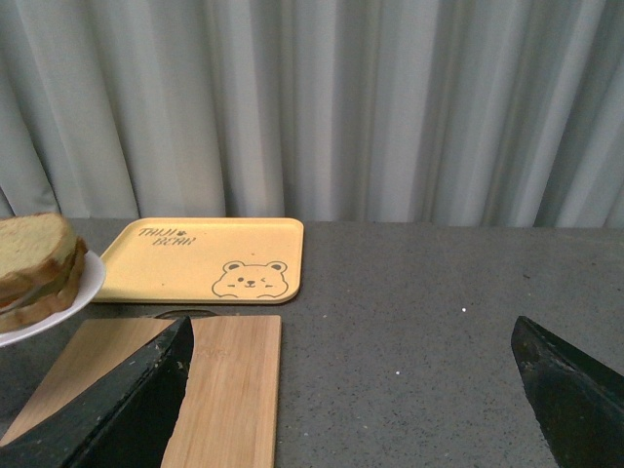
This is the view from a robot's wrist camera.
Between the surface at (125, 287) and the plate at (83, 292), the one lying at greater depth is the surface at (125, 287).
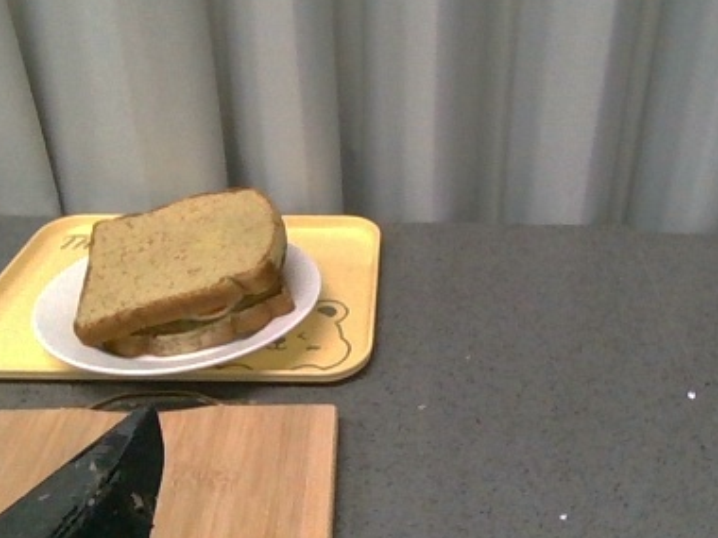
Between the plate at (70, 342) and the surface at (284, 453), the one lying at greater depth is the plate at (70, 342).
